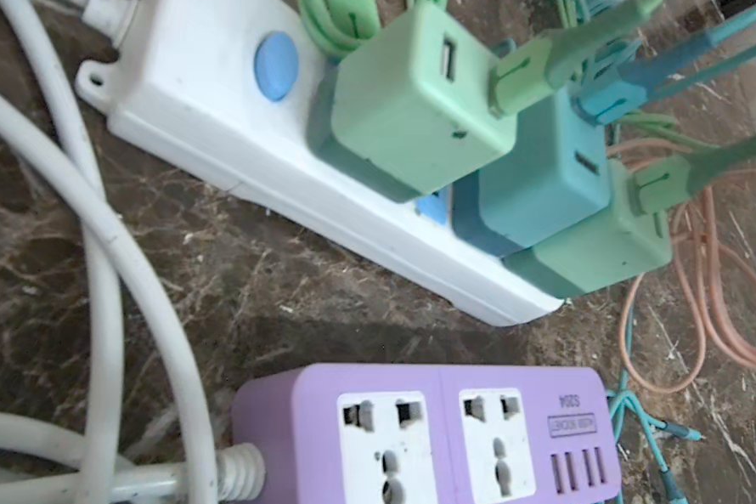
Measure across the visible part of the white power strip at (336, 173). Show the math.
Actual size ≈ 17.6 cm
Opposite edges: (133, 18), (529, 320)
Size in the image = √((529 − 133)² + (320 − 18)²) = 498 px
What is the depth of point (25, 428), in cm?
12.5
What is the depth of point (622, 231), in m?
0.186
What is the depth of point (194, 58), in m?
0.146
